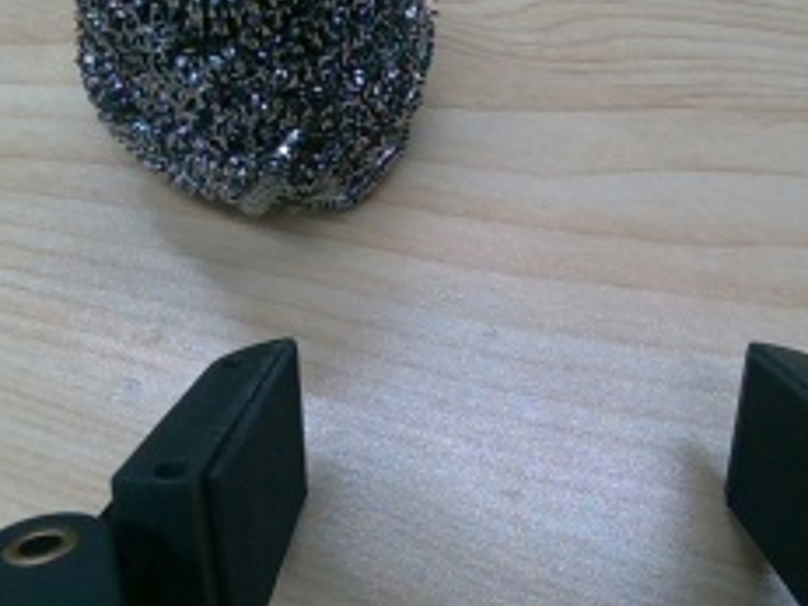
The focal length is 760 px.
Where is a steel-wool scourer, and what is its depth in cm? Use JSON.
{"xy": [250, 75], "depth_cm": 10.2}
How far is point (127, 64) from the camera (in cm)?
10.8
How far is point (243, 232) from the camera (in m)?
0.131
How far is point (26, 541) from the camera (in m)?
0.063
